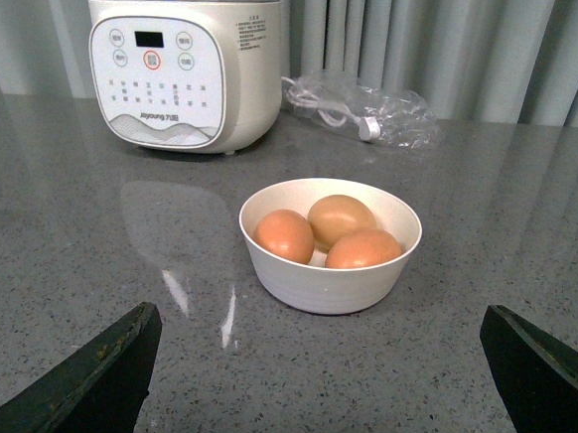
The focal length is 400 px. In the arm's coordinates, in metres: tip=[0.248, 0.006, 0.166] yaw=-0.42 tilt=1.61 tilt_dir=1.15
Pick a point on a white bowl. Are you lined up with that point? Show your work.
White bowl: at (326, 292)
Going straight down, the gripper lands: below the image
Gap right in the image ≈ 0.017 m
Gap up in the image ≈ 0.107 m
Image right, in the arm's axes = (cos(yaw), sin(yaw)) = (cos(-0.42), sin(-0.42)) = (0.913, -0.408)
Image up, in the arm's axes = (-sin(yaw), cos(yaw)) = (0.408, 0.913)
Move = gap right × image right + gap up × image up = 0.017 × (0.913, -0.408) + 0.107 × (0.408, 0.913) = (0.059, 0.091) m
Goal = tip + move = (0.248, 0.006) + (0.059, 0.091) = (0.307, 0.097) m
Length of the move = √(0.059² + 0.091²) = 0.108 m
Lined up (within 0.02 m)? 0.108 ≥ 0.02, so no
